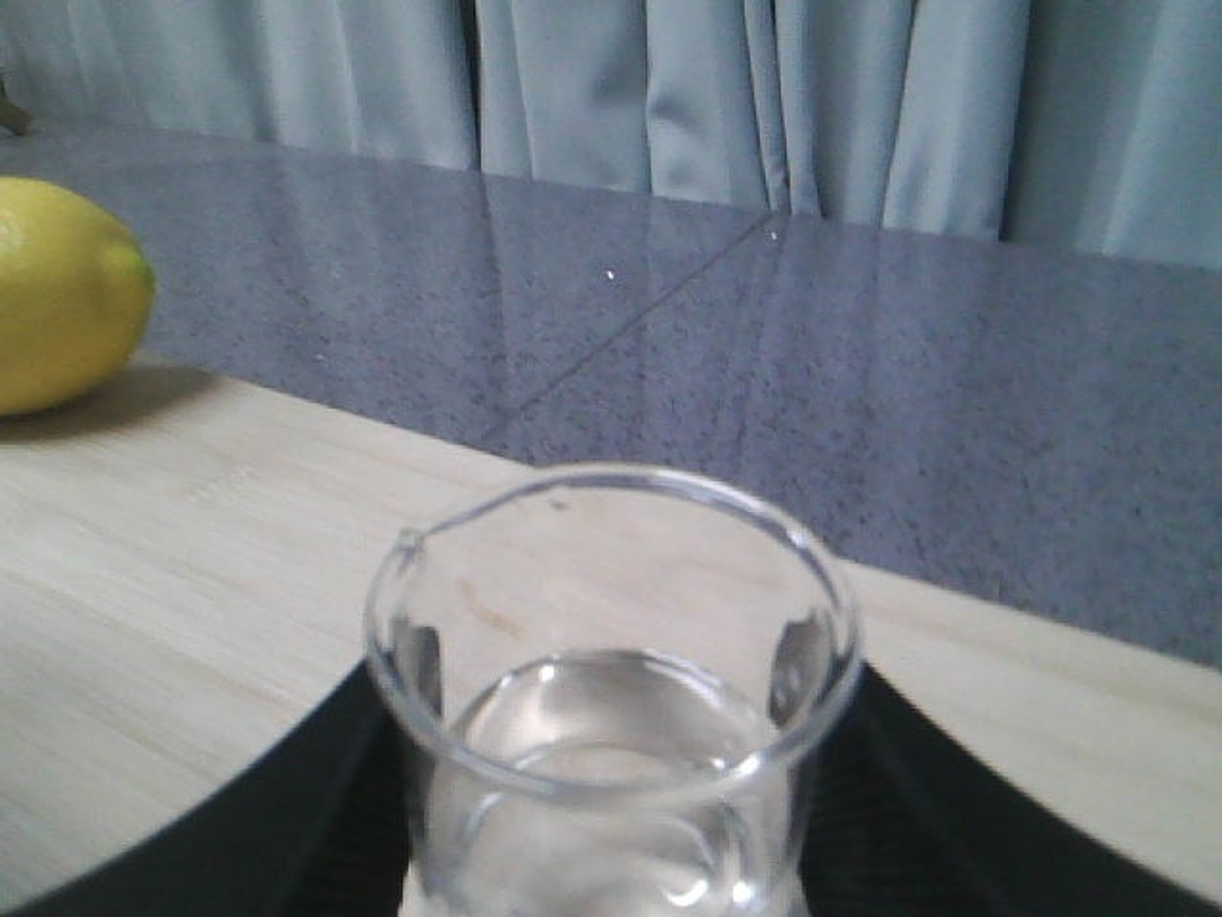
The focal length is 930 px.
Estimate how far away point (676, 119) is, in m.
0.549
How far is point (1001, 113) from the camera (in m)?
0.462
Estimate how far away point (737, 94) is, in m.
0.517
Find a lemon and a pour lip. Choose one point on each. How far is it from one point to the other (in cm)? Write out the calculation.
Lemon: at (58, 295), depth ≈ 25.2 cm
Pour lip: at (411, 545), depth ≈ 10.5 cm
Offset across the image ≈ 13.6 cm
Depth offset = 25.2 − 10.5 = 14.7 cm
Distance = √(offset across the image² + depth offset²) = √(13.6² + 14.7²) = 20.0 cm
